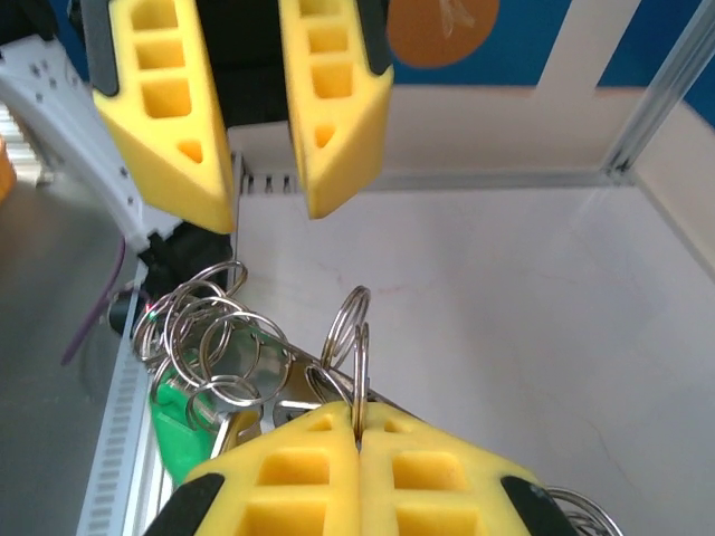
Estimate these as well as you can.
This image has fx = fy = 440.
Input: The green tag seen at 180,440 is how far from the camera? Use centimetres. Number only.
Output: 12.3
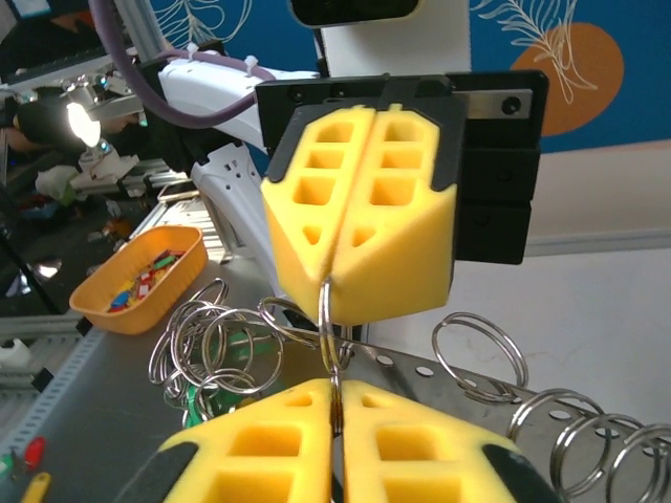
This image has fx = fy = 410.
Input: Point 73,46 is how far from the camera? Use centimetres. Number only.
Output: 70.7
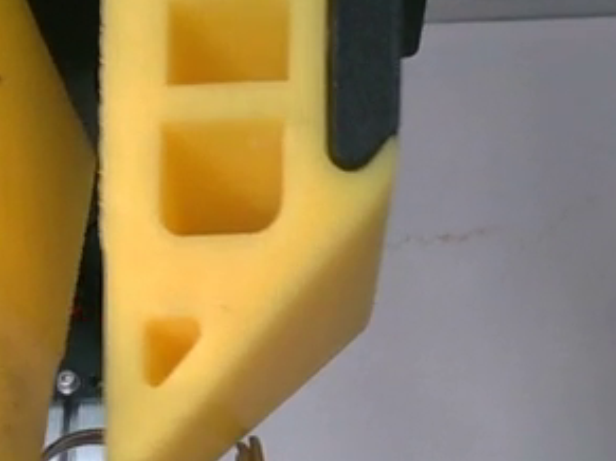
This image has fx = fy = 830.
Input: Point 47,32 is how far from the camera? Use centimetres. Number only.
Output: 11.2
